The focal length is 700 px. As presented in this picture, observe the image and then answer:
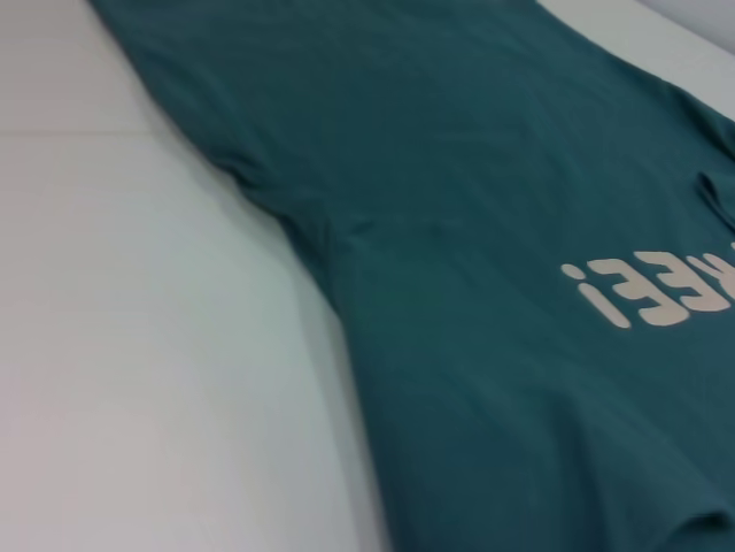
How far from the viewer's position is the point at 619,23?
36.00 inches

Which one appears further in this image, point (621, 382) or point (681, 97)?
point (681, 97)

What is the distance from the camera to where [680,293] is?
390 millimetres

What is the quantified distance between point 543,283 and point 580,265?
38 millimetres

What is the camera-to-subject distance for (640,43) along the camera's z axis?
856 mm

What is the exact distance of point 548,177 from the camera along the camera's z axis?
471 millimetres

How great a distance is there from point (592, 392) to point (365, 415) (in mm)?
102

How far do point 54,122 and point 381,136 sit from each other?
0.194m

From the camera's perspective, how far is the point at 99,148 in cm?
36.1

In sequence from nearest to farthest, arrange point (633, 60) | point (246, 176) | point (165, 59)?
point (246, 176) < point (165, 59) < point (633, 60)

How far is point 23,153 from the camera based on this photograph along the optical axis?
34.1 cm

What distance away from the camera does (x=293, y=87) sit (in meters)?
0.476

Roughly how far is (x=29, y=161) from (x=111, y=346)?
12.9 cm

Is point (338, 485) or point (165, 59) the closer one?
point (338, 485)

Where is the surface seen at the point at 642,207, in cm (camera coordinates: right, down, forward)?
(18.8, -4.9, 47.0)

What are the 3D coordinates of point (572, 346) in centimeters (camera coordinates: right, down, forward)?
(9.9, 3.1, 32.6)

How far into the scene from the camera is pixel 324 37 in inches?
22.43

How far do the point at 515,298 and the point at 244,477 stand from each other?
0.562ft

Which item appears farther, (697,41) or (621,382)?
(697,41)

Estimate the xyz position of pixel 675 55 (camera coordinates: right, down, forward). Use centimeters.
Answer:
(38.3, -27.2, 85.7)

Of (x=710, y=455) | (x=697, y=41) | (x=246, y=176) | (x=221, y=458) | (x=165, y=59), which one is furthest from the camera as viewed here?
(x=697, y=41)

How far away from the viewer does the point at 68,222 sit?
0.310 m

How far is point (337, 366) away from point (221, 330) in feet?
0.160
